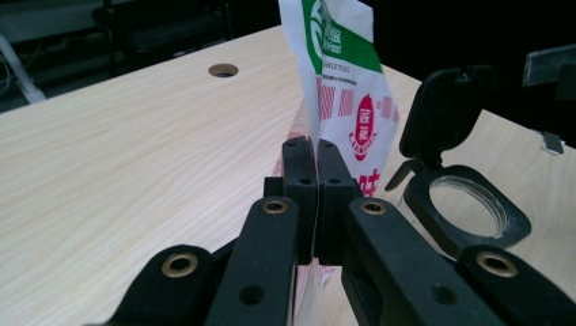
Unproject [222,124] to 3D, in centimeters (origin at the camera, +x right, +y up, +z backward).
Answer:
(-8.8, 5.2, -39.7)

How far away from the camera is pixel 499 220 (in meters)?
0.223

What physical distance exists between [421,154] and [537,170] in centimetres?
25.7

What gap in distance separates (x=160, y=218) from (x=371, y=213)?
0.864 ft

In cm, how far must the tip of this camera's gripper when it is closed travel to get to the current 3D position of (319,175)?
2.2

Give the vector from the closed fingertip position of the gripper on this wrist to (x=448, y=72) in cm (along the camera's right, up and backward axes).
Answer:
(10.0, 6.4, -8.9)

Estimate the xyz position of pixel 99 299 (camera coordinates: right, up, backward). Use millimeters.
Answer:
(-149, -108, -231)

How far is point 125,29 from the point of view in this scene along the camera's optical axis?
1.029m

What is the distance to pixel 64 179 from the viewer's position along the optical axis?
0.309m

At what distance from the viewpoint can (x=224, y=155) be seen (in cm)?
35.6

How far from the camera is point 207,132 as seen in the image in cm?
38.2

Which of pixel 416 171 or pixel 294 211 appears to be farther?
pixel 416 171

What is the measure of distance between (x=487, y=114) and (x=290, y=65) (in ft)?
1.108

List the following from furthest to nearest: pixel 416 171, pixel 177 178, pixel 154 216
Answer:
pixel 177 178 → pixel 154 216 → pixel 416 171

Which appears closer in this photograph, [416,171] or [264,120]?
[416,171]

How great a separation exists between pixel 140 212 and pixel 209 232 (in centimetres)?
7.4

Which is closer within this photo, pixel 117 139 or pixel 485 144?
pixel 117 139

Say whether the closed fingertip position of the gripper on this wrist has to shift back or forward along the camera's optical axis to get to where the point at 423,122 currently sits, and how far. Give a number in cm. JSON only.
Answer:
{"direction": "forward", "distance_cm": 11.5}

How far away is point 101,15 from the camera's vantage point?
1.085 metres

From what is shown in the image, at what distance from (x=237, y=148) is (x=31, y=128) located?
0.830 feet

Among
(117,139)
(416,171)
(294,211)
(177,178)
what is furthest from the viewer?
(117,139)

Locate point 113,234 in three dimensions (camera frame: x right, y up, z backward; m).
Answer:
(-0.161, -0.066, -0.271)

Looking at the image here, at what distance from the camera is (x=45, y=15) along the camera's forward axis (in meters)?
1.257

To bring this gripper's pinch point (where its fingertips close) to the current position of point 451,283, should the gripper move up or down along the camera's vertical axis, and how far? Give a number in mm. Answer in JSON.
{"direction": "down", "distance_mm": 19}

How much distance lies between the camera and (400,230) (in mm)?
66

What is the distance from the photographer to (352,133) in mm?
131

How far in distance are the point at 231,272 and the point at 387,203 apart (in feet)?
0.142
